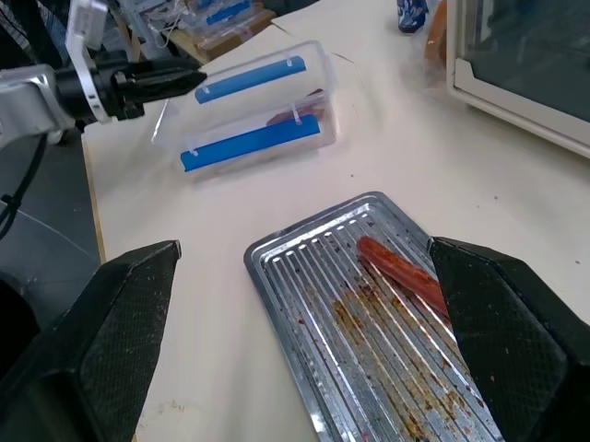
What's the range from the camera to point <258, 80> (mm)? About 467 mm
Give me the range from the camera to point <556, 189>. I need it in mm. About 268 mm
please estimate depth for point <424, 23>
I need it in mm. About 468 mm
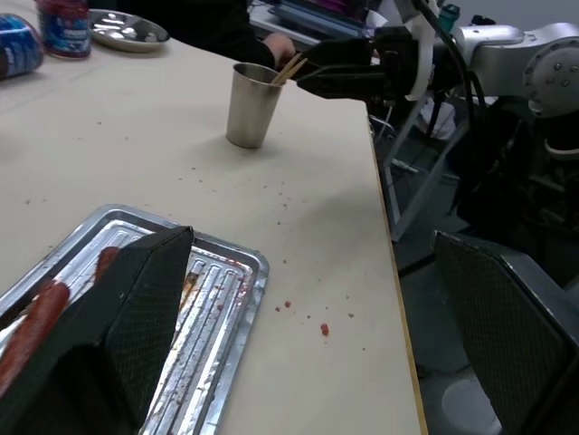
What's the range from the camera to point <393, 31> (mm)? About 306 mm
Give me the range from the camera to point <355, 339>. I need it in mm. About 261 mm
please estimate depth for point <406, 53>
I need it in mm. About 300 mm
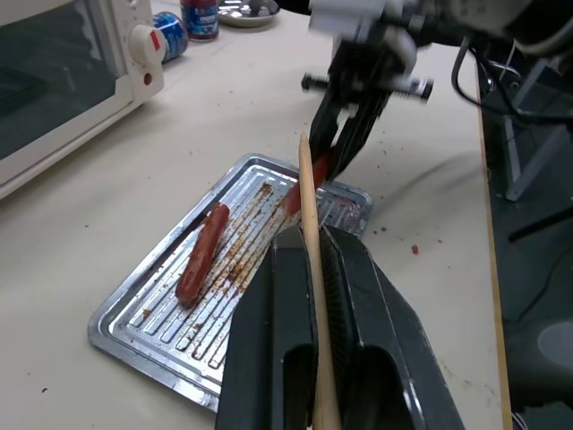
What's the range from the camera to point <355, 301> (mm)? About 65 mm
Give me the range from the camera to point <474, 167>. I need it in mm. About 401 mm
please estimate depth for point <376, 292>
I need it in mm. About 68 mm
